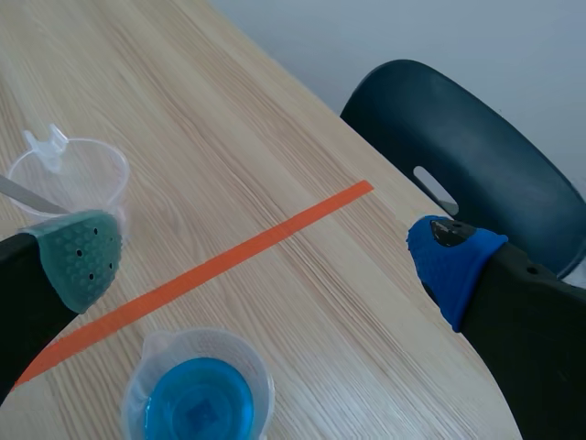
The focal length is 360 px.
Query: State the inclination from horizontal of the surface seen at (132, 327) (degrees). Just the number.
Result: 0
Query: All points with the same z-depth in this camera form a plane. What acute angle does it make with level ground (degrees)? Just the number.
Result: 38
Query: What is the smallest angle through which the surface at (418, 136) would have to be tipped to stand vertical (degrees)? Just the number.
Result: 14
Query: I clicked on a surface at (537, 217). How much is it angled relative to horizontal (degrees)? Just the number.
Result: 53
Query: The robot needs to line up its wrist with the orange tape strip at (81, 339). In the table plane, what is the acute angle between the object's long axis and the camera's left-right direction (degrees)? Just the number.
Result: 38
